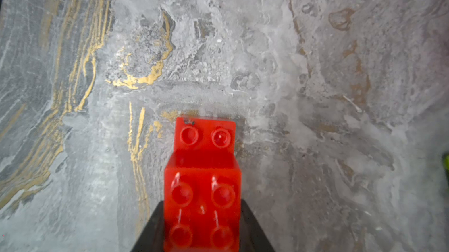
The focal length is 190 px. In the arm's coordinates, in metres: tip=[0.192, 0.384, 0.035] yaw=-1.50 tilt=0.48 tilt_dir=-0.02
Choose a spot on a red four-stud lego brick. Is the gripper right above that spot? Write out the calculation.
Red four-stud lego brick: pixel (201, 172)
Spot straight below the gripper: (204, 212)
Gap right in the image ≈ -0.002 m
Gap up in the image ≈ 0.023 m
Image right, in the arm's axes = (cos(yaw), sin(yaw)) = (cos(-1.50), sin(-1.50)) = (0.071, -0.997)
Image up, in the arm's axes = (-sin(yaw), cos(yaw)) = (0.997, 0.071)
Move = gap right · image right + gap up · image up = -0.002 · (0.071, -0.997) + 0.023 · (0.997, 0.071) = (0.023, 0.004) m
Goal = tip + move = (0.192, 0.384) + (0.023, 0.004) = (0.215, 0.388) m
Distance to move = √(0.023² + 0.004²) = 0.023 m
Lined up (within 0.02 m)? 0.023 ≥ 0.02, so no
